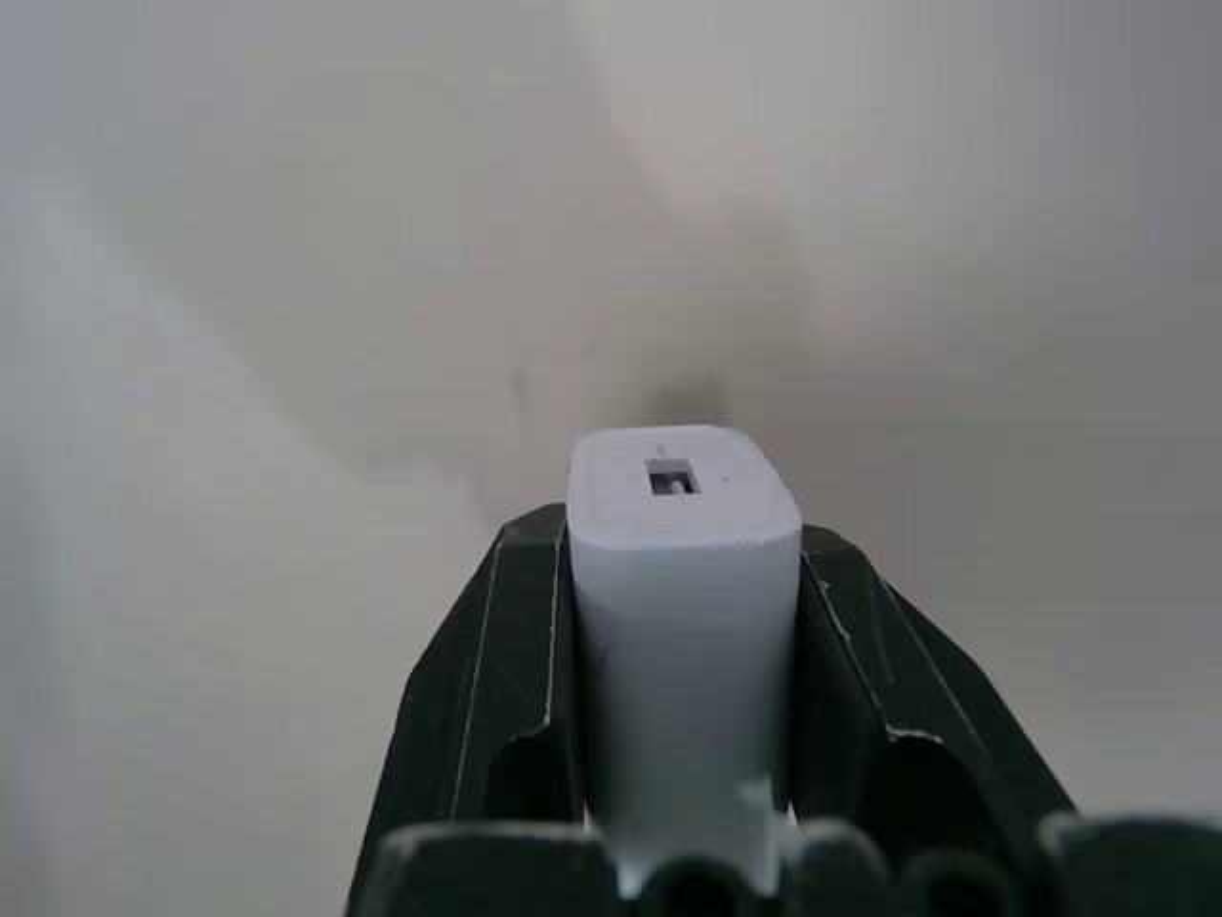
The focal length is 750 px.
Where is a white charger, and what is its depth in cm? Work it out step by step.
Pixel: (684, 524)
Edge pixels: (585, 663), (791, 658)
Size in the image = sqrt((791 - 585)**2 + (663 - 658)**2) = 206 px
Actual size ~ 2.0 cm
Depth = focal length * actual size / size in the image = 750 * 2.0 / 206 = 7.3 cm
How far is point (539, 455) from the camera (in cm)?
11.9
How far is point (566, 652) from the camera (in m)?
0.065
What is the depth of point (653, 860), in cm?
7.3
